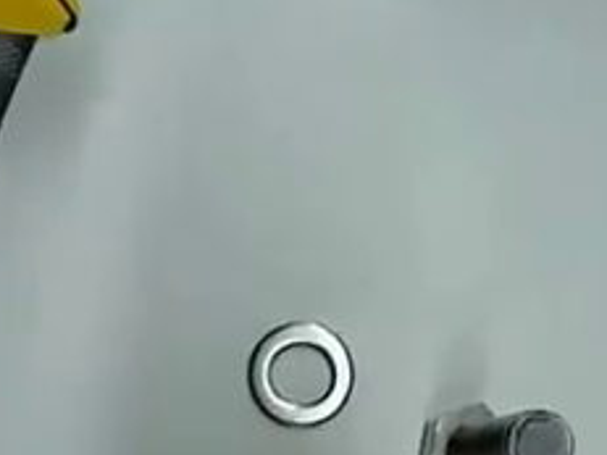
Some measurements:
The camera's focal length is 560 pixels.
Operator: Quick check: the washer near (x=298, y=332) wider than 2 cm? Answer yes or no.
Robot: yes
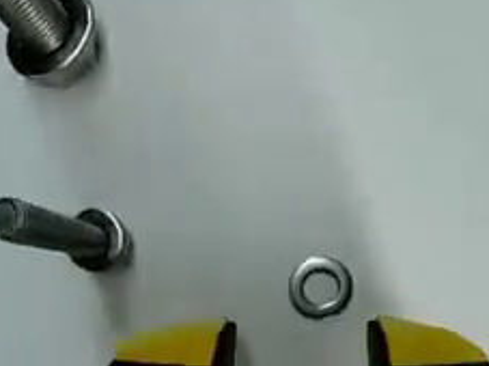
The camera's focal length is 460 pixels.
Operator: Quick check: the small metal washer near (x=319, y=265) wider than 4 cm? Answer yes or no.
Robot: no
